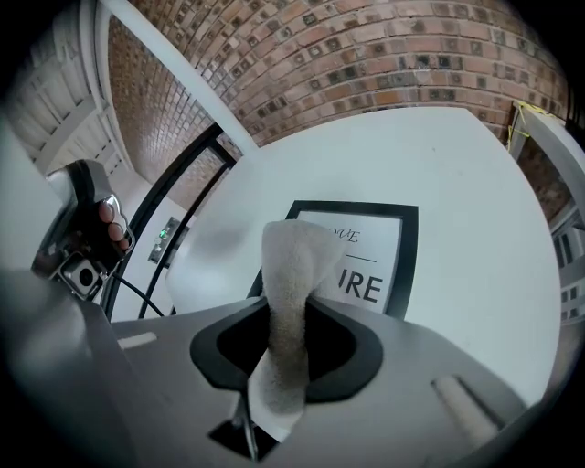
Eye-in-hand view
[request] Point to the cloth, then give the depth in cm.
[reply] (293,265), 10.1 cm
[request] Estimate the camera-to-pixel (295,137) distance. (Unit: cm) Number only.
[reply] 37.9
